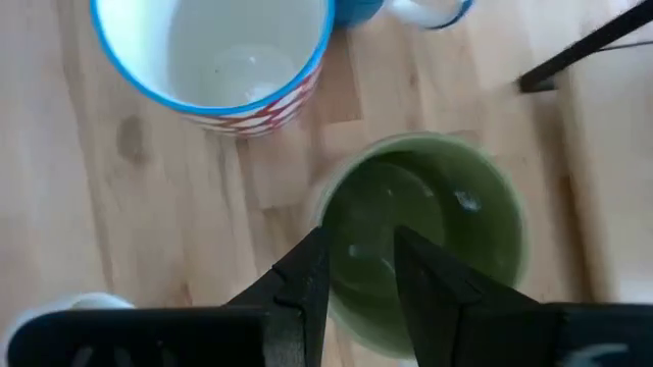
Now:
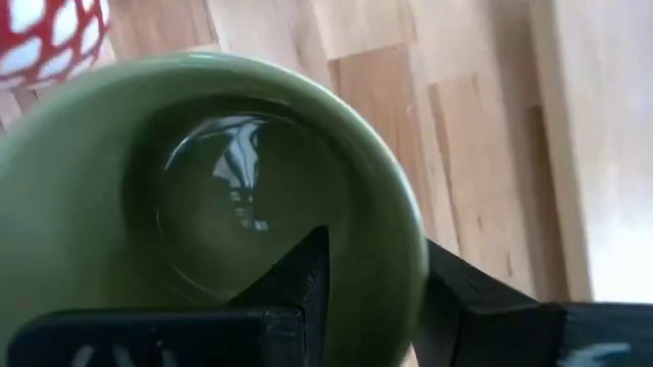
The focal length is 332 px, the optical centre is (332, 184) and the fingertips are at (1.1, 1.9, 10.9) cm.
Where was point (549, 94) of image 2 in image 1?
[579, 168]
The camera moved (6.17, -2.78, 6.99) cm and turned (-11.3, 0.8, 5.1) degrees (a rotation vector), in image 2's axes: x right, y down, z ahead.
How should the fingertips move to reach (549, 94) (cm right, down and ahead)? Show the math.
Match in image 1: (579, 168)
Lens distortion: small, but the parallax is too slight for a reliable depth
Depth ~ 12.5 cm
Right of the camera ~ 8.3 cm
Down from the camera ~ -3.5 cm
From the fingertips = (right, down, depth) - fingertips = (8.3, -3.5, 12.5) - (1.1, 1.9, 10.9) = (7.2, -5.4, 1.6) cm
Between the fingers? no
